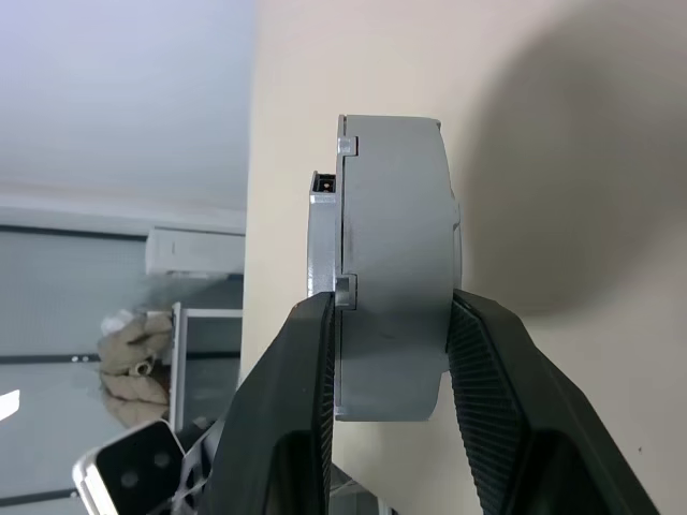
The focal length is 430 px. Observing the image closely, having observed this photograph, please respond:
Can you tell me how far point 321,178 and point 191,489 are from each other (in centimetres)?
17.7

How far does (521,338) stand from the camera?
7.1 cm

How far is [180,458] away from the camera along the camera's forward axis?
22.3 cm

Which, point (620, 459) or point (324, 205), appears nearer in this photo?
point (620, 459)

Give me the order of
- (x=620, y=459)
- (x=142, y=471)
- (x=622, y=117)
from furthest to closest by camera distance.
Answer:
(x=142, y=471) → (x=622, y=117) → (x=620, y=459)

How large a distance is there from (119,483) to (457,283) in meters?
0.204

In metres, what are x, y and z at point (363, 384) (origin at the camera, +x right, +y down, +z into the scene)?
(0.006, 0.029, 0.095)

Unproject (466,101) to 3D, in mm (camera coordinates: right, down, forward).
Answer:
(57, -69, 187)

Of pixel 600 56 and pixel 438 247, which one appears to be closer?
pixel 438 247

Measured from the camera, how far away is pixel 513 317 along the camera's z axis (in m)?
0.076

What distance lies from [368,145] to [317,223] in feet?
0.074

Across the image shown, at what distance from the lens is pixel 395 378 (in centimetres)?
9.4

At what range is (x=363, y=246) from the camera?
8.8 centimetres

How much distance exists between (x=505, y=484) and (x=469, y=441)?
0.015 meters

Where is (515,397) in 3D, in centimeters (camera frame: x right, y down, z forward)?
(2.6, 2.1, 6.2)

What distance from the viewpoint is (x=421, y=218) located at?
0.090 m

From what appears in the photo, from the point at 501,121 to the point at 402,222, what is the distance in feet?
0.335

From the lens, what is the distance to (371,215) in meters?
0.090

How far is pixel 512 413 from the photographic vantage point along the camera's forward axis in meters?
0.061

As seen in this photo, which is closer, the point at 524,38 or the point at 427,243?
the point at 427,243

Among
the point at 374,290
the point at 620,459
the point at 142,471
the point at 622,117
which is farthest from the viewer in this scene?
the point at 142,471

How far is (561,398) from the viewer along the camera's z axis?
62 millimetres

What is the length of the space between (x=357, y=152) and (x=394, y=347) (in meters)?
0.046
